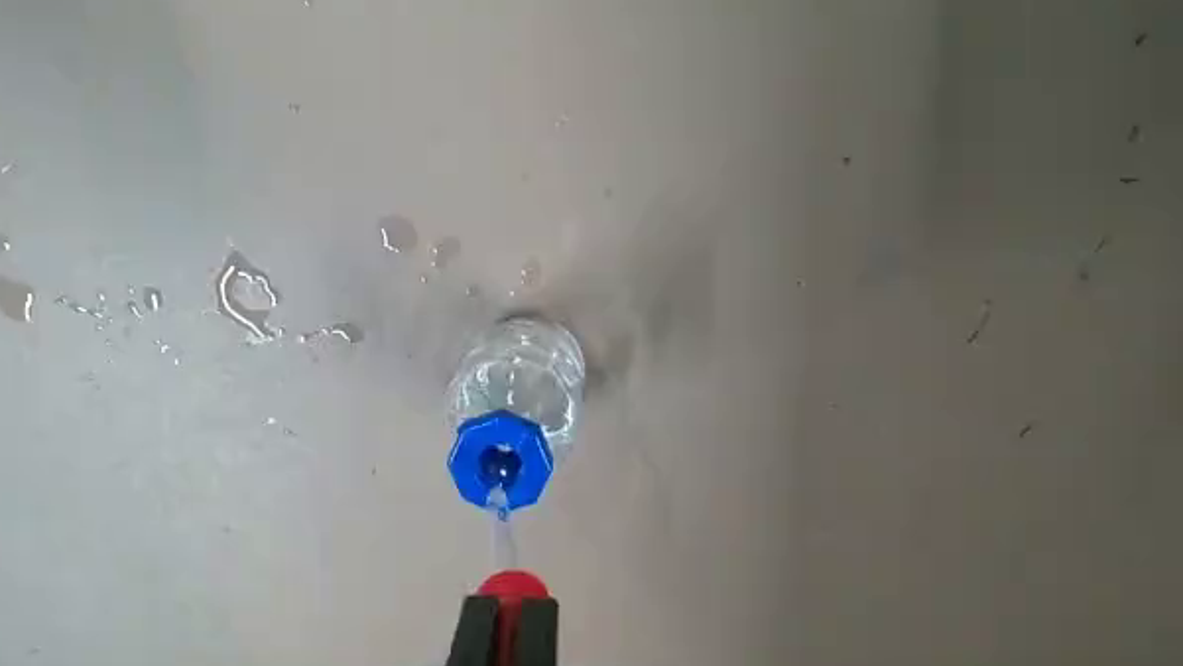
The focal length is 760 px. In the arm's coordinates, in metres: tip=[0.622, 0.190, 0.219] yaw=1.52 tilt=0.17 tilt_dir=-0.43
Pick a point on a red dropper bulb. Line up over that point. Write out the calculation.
Red dropper bulb: pixel (508, 588)
Going straight down, the gripper lands at: (556, 412)
Offset right in the picture ≈ -0.001 m
Offset up in the picture ≈ 0.009 m (measured parallel to the ground, though from here the point appears below the landing spot)
Picture right, in the arm's axes = (cos(yaw), sin(yaw)) = (cos(1.52), sin(1.52)) = (0.051, 0.999)
Picture up, in the arm's axes = (-sin(yaw), cos(yaw)) = (-0.999, 0.051)
Move = offset right × picture right + offset up × picture up = -0.001 × (0.051, 0.999) + 0.009 × (-0.999, 0.051) = (-0.009, -0.001) m
Target = tip + move = (0.622, 0.190) + (-0.009, -0.001) = (0.613, 0.189) m
Distance to move = √((-0.009)² + (-0.001)²) = 0.009 m
Lined up to begin with (within 0.02 m)? 0.009 < 0.02, so yes
